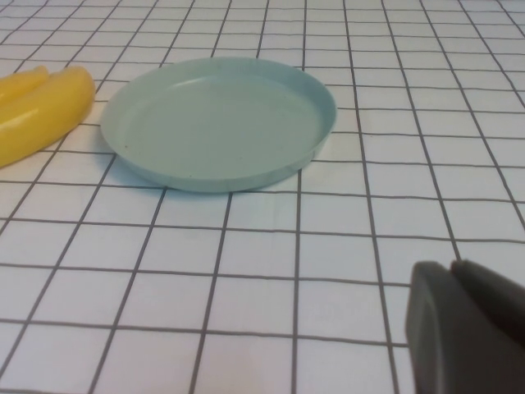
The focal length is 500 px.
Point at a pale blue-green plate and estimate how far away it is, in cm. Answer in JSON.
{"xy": [216, 125], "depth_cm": 42.4}
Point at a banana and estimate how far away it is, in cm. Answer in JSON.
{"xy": [37, 118], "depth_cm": 38.4}
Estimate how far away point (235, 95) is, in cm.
46.1
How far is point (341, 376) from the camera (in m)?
0.254
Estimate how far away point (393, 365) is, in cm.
25.8
